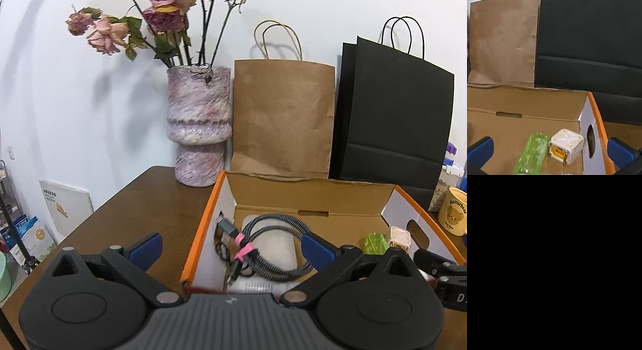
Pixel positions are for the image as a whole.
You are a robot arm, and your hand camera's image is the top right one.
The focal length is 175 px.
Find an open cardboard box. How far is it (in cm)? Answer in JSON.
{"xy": [518, 100], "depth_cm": 35.2}
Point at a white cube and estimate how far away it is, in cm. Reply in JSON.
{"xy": [566, 146], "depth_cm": 23.9}
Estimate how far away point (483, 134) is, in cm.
30.2
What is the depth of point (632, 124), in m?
0.359
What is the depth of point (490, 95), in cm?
35.3
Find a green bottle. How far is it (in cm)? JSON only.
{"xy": [532, 157], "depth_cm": 22.8}
